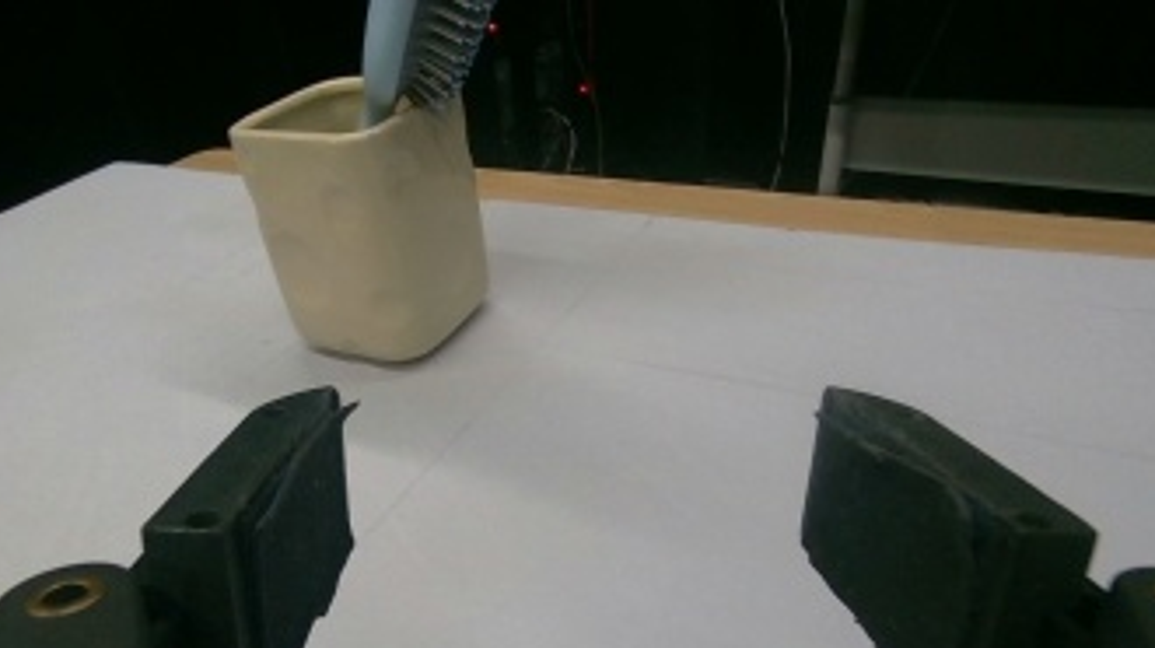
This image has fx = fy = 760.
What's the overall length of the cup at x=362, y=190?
Probably 13.9 cm.
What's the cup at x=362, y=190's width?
The cup at x=362, y=190: about 9.4 cm.
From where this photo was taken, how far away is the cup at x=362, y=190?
I'd estimate 29.6 cm.
